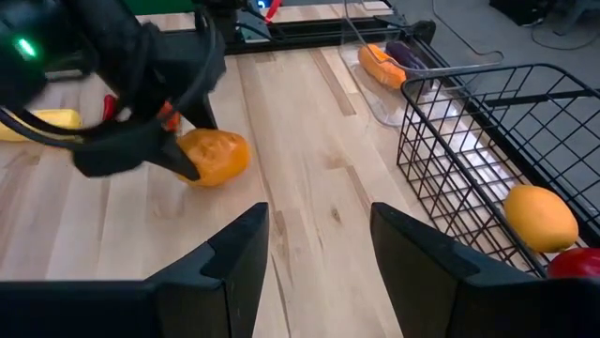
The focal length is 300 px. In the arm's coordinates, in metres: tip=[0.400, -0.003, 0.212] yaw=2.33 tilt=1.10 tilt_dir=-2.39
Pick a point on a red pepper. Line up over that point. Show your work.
Red pepper: pixel (576, 263)
Spot straight below the gripper: below the image
Offset right in the image ≈ 0.254 m
Offset up in the image ≈ 0.063 m
Image right, in the arm's axes = (cos(yaw), sin(yaw)) = (cos(2.33), sin(2.33)) = (-0.688, 0.725)
Image up, in the arm's axes = (-sin(yaw), cos(yaw)) = (-0.725, -0.688)
Move = offset right × image right + offset up × image up = 0.254 × (-0.688, 0.725) + 0.063 × (-0.725, -0.688) = (-0.220, 0.141) m
New position = tip + move = (0.400, -0.003) + (-0.220, 0.141) = (0.180, 0.138) m
Distance to move = √((-0.220)² + 0.141²) = 0.261 m
Lined up to begin with (within 0.02 m)? 0.261 ≥ 0.02, so no
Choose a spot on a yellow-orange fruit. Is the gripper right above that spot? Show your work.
Yellow-orange fruit: pixel (540, 217)
Spot straight below the gripper: below the image
Offset right in the image ≈ 0.248 m
Offset up in the image ≈ 0.113 m
Image right, in the arm's axes = (cos(yaw), sin(yaw)) = (cos(2.33), sin(2.33)) = (-0.688, 0.725)
Image up, in the arm's axes = (-sin(yaw), cos(yaw)) = (-0.725, -0.688)
Move = offset right × image right + offset up × image up = 0.248 × (-0.688, 0.725) + 0.113 × (-0.725, -0.688) = (-0.253, 0.102) m
New position = tip + move = (0.400, -0.003) + (-0.253, 0.102) = (0.147, 0.099) m
Distance to move = √((-0.253)² + 0.102²) = 0.273 m
Lined up (within 0.02 m)? 0.273 ≥ 0.02, so no
